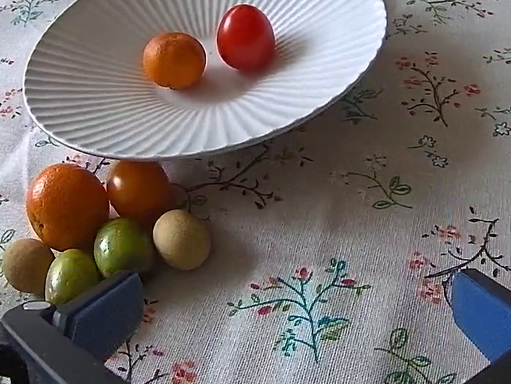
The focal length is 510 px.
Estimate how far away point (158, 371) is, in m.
0.182
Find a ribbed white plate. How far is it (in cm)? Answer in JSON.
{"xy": [98, 77], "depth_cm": 27.9}
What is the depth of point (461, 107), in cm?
26.9
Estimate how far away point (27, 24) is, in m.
0.369
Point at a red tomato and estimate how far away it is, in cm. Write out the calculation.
Location: (245, 37)
Opposite edges: (236, 5), (253, 72)
Apparent size = sqrt((253 - 236)^2 + (72 - 5)^2) = 69 px
True size ≈ 4.0 cm
Distance = focal length * true size / apparent size = 510 * 4.0 / 69 = 29.6 cm
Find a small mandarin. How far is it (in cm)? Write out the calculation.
Location: (174, 61)
Opposite edges: (141, 61), (206, 61)
Apparent size = 206 - 141 = 65 px
True size ≈ 3.7 cm
Distance = focal length * true size / apparent size = 510 * 3.7 / 65 = 29.0 cm
